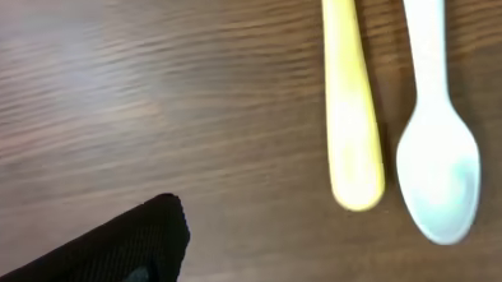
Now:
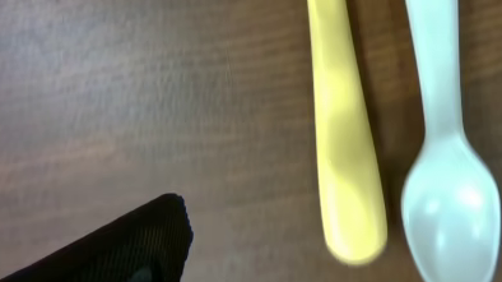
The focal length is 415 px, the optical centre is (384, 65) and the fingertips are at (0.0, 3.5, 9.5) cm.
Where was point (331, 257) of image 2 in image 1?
[337, 205]
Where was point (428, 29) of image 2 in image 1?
[420, 16]
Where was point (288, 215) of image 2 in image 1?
[301, 169]
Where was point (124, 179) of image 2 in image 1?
[164, 136]
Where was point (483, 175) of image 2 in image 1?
[466, 137]
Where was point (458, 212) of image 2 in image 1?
[444, 167]
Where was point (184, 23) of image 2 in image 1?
[217, 6]
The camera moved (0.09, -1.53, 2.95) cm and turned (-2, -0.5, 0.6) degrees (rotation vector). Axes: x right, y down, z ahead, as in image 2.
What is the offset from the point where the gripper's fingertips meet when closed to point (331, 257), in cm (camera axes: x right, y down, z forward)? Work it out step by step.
In image 1: (337, 205)
Lens distortion: small
Without the rotation = (337, 205) rotated by (2, 0.5, -0.6) degrees = (343, 189)
Shift in y = 189 - 257 = -68 px
Pixels from centre = 189 - 65 = 124 px
Depth = (focal length * move down - pixels from centre * move ahead) / shift = (415 * (-1.53) - 124 * 2.95) / (-68) = (-634.95 - 365.8) / (-68) = -1000.75 / (-68) = 14.7 cm
Right of the camera = (x - centre x) * depth / focal length = (331 - 384) * 14.7 / 415 = -1.9 cm
Down from the camera = (y - centre y) * depth / focal length = (257 - 65) * 14.7 / 415 = 6.8 cm
Offset = (right, down, depth) - fingertips = (-1.9, 6.8, 14.7) - (0.0, 3.5, 9.5) = (-1.9, 3.3, 5.2) cm
Is that point where the fingertips would close? no
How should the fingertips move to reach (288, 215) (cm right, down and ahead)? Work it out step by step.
In image 1: (301, 169)
Lens distortion: small
Without the rotation = (301, 169) rotated by (2, 0.5, -0.6) degrees = (306, 154)
Shift in y = 154 - 215 = -61 px
Pixels from centre = 154 - 65 = 89 px
Depth = (focal length * move down - pixels from centre * move ahead) / shift = (415 * (-1.53) - 89 * 2.95) / (-61) = (-634.95 - 262.55) / (-61) = -897.5 / (-61) = 14.7 cm
Right of the camera = (x - centre x) * depth / focal length = (288 - 384) * 14.7 / 415 = -3.4 cm
Down from the camera = (y - centre y) * depth / focal length = (215 - 65) * 14.7 / 415 = 5.3 cm
Offset = (right, down, depth) - fingertips = (-3.4, 5.3, 14.7) - (0.0, 3.5, 9.5) = (-3.4, 1.8, 5.2) cm
Is that point where the fingertips would close? no
